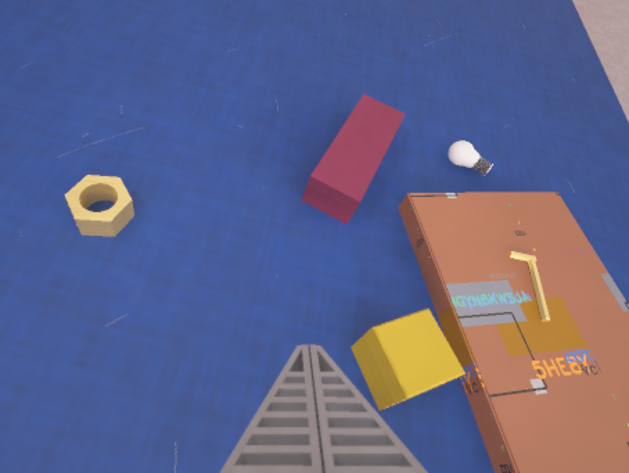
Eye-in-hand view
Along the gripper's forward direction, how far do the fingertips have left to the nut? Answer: ~0.107 metres
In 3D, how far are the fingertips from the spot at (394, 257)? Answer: ~0.137 metres
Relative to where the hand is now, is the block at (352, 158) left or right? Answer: right
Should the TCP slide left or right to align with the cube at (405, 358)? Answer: right
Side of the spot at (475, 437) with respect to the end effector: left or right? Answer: right
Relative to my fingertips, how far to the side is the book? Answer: right: 0.149 metres
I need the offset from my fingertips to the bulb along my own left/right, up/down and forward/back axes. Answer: right: 0.136 metres, up: 0.049 metres, forward: 0.189 metres
